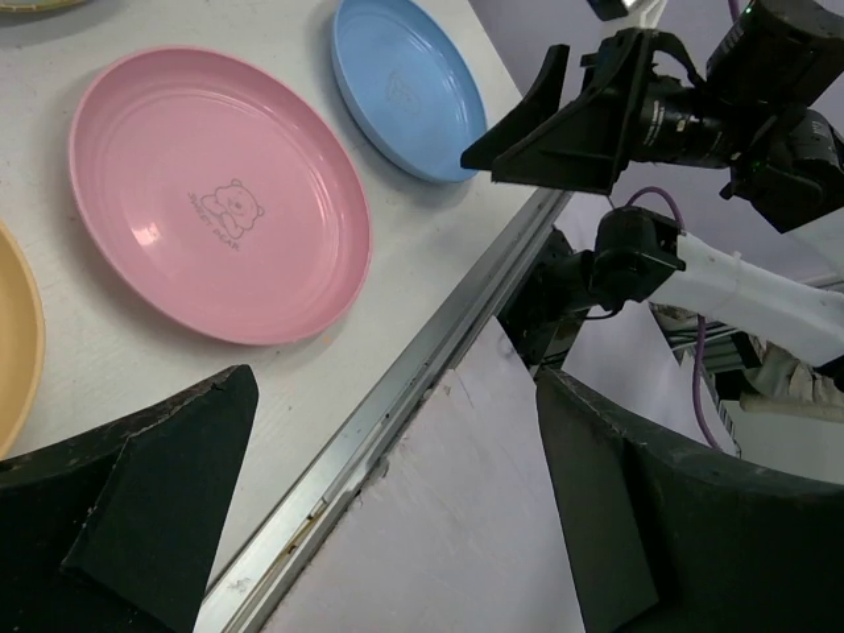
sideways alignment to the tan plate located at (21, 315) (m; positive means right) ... -0.177
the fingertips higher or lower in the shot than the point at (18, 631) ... higher
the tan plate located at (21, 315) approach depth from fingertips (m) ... 0.070
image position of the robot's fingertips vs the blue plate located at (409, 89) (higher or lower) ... lower
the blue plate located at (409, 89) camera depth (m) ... 0.515
